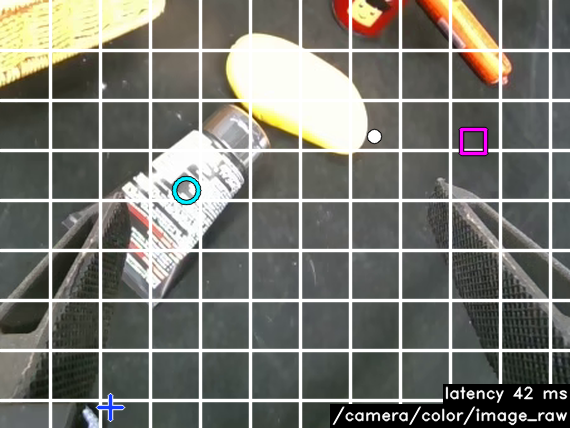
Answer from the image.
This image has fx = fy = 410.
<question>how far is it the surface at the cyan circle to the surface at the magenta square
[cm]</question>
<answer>30.4 centimeters.</answer>
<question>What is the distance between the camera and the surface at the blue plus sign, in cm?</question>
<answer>22.1 centimeters.</answer>
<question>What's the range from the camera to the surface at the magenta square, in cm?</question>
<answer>41.9 centimeters.</answer>
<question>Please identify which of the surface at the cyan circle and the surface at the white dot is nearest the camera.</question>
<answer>The surface at the cyan circle.</answer>
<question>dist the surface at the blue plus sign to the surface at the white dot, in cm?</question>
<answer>28.9 centimeters.</answer>
